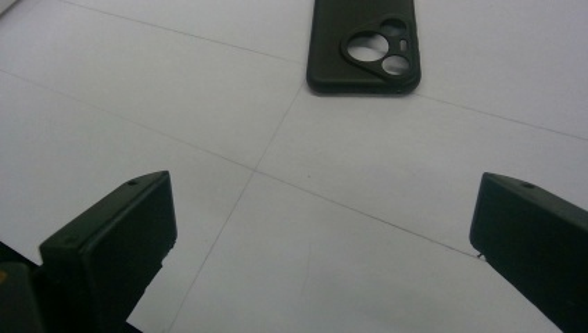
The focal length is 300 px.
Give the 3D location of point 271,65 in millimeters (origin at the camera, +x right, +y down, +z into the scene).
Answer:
(-17, -77, 233)

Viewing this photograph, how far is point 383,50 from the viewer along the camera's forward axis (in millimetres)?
225

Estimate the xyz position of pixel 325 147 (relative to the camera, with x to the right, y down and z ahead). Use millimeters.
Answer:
(21, -12, 197)

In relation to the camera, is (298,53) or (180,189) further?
(298,53)

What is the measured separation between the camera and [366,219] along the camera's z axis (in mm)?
174

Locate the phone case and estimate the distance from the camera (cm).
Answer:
(362,45), 22.8 cm

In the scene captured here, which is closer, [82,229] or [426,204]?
[82,229]

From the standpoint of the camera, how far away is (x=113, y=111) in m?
0.23

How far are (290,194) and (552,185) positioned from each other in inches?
5.84

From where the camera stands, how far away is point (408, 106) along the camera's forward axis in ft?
0.66

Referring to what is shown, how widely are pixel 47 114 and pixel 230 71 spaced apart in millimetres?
153

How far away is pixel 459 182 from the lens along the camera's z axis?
0.18 meters

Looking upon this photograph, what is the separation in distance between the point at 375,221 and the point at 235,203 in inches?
3.36

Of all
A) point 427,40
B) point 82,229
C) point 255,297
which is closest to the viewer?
point 82,229

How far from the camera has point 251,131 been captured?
210mm

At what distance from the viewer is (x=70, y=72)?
0.26m

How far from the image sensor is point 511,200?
3.06 inches

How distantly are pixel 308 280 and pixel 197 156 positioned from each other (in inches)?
4.35
